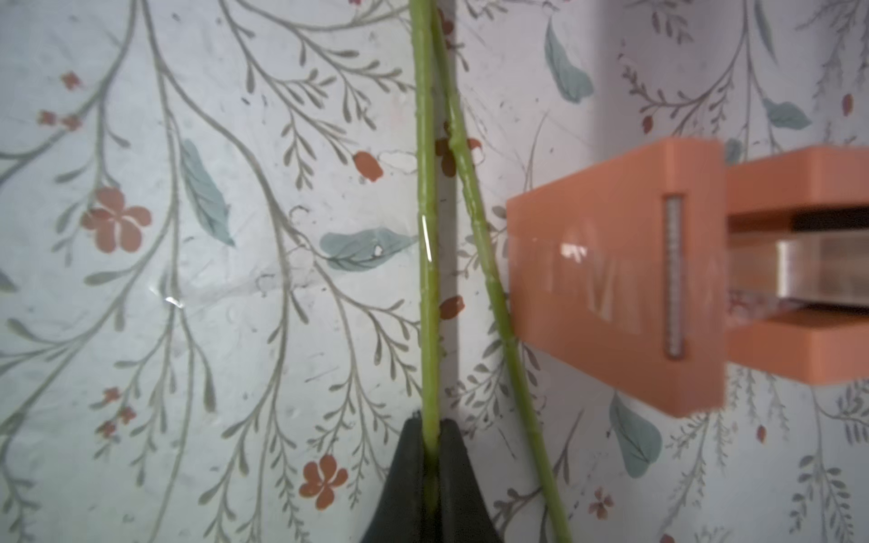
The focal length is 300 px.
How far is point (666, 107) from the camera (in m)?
0.118
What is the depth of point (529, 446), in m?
0.108
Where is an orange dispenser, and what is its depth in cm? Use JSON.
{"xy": [620, 234], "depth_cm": 5.7}
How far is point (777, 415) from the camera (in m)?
0.135
